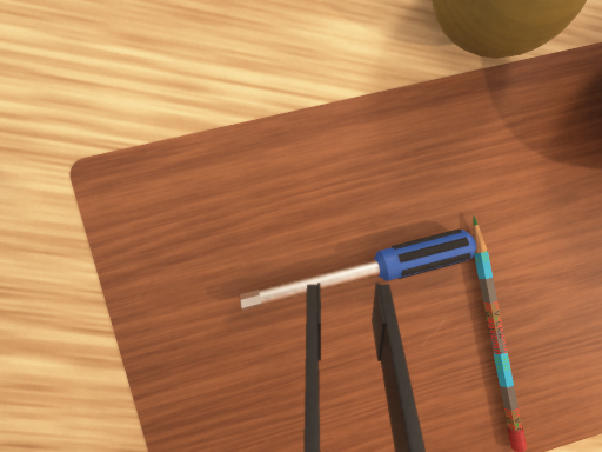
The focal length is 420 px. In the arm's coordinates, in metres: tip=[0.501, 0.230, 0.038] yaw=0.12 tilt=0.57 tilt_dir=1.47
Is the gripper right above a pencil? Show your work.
Pencil: pixel (499, 343)
Where the gripper would land: (308, 260)
Gap right in the image ≈ 0.101 m
Gap up in the image ≈ -0.044 m
Image right, in the arm's axes = (cos(yaw), sin(yaw)) = (cos(0.12), sin(0.12)) = (0.993, 0.120)
Image up, in the arm's axes = (-sin(yaw), cos(yaw)) = (-0.120, 0.993)
Move = gap right × image right + gap up × image up = 0.101 × (0.993, 0.120) + (-0.044) × (-0.120, 0.993) = (0.106, -0.032) m
New position = tip + move = (0.501, 0.230) + (0.106, -0.032) = (0.607, 0.198) m
Distance to move = √(0.106² + (-0.032)²) = 0.111 m
Lined up (within 0.02 m)? 0.111 ≥ 0.02, so no
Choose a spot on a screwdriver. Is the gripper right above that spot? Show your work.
Screwdriver: pixel (382, 265)
Where the gripper would land: (308, 260)
Gap right in the image ≈ 0.035 m
Gap up in the image ≈ 0.000 m
Image right, in the arm's axes = (cos(yaw), sin(yaw)) = (cos(0.12), sin(0.12)) = (0.993, 0.120)
Image up, in the arm's axes = (-sin(yaw), cos(yaw)) = (-0.120, 0.993)
Move = gap right × image right + gap up × image up = 0.035 × (0.993, 0.120) + 0.000 × (-0.120, 0.993) = (0.035, 0.004) m
New position = tip + move = (0.501, 0.230) + (0.035, 0.004) = (0.536, 0.234) m
Distance to move = √(0.035² + 0.004²) = 0.035 m
Lined up (within 0.02 m)? 0.035 ≥ 0.02, so no
